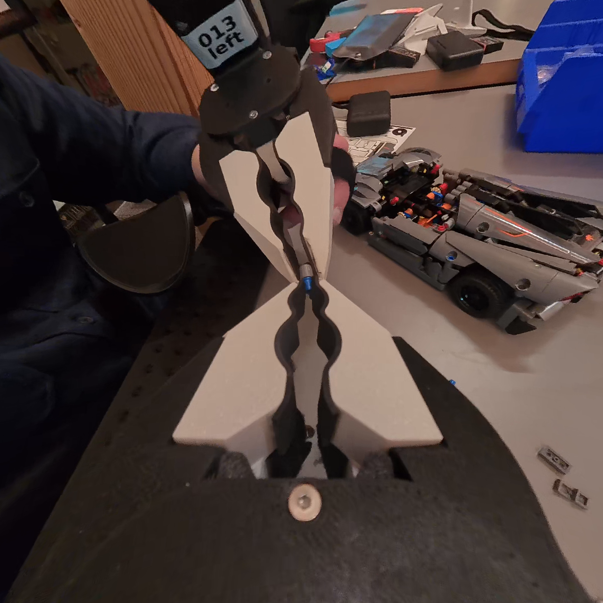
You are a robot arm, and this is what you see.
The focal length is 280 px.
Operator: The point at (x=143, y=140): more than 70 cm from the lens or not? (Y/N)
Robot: N
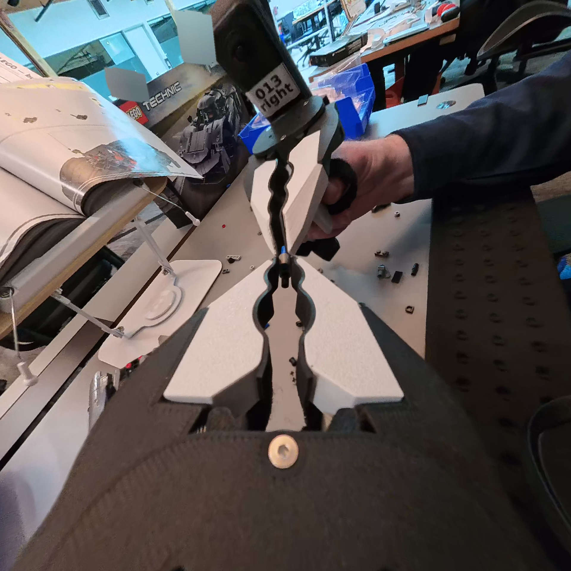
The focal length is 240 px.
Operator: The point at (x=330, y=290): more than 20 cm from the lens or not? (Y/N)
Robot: N
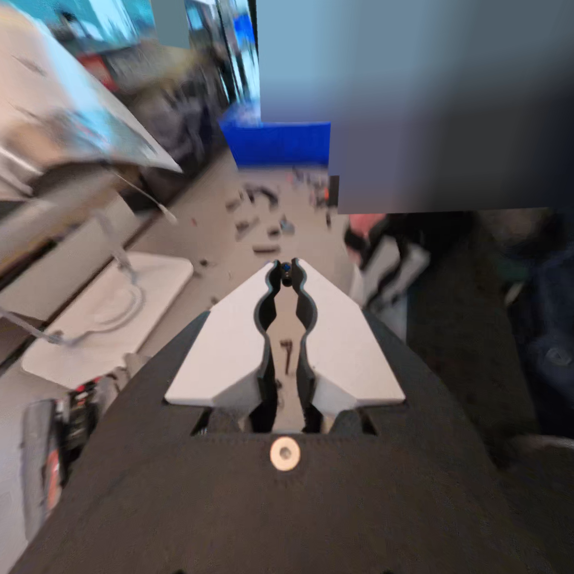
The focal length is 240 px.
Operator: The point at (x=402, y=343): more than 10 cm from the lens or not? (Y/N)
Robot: N
